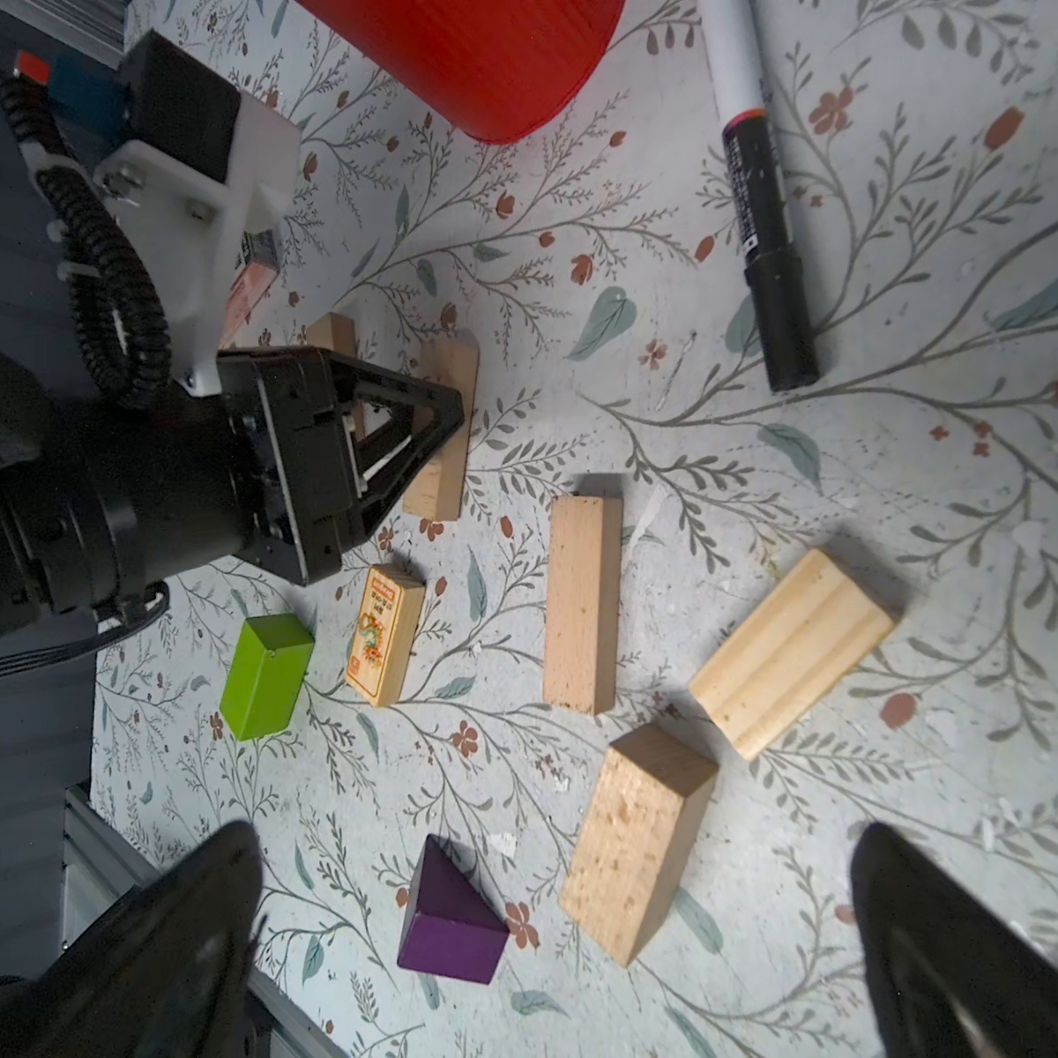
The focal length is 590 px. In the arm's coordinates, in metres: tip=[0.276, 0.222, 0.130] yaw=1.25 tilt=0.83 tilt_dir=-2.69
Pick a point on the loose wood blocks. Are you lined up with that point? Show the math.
Loose wood blocks: pixel (582, 604)
Where the gripper would land, going straight down: (764, 720)
Error right in the image ≈ -0.065 m
Error up in the image ≈ 0.031 m
Image right, in the arm's axes = (cos(yaw), sin(yaw)) = (cos(1.25), sin(1.25)) = (0.315, 0.949)
Image up, in the arm's axes = (-sin(yaw), cos(yaw)) = (-0.949, 0.315)
Move = error right · image right + error up · image up = -0.065 · (0.315, 0.949) + 0.031 · (-0.949, 0.315) = (-0.050, -0.052) m
Target = tip + move = (0.276, 0.222) + (-0.050, -0.052) = (0.226, 0.170) m
Length of the move = √((-0.050)² + (-0.052)²) = 0.072 m
Lined up (within 0.02 m)? 0.072 ≥ 0.02, so no
